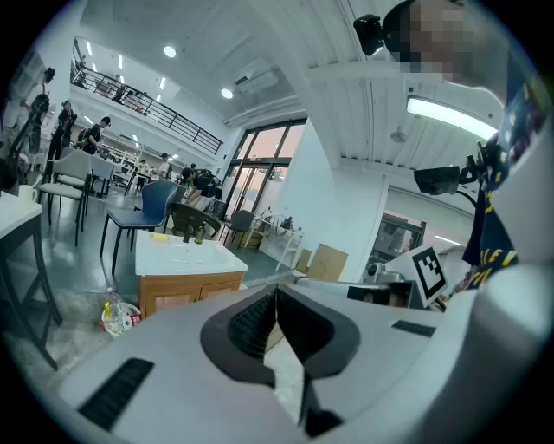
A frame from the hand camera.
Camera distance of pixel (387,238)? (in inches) About 79 inches
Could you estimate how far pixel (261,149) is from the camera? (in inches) About 171 inches
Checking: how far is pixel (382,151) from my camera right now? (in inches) About 67 inches
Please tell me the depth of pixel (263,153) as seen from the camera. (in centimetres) About 426 centimetres
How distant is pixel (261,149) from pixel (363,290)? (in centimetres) About 505 centimetres
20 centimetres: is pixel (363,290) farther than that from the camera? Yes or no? No
